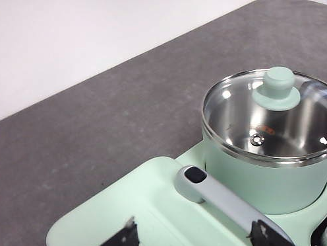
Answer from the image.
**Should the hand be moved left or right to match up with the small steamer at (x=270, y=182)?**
right

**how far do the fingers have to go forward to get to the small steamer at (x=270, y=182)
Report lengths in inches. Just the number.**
6.5

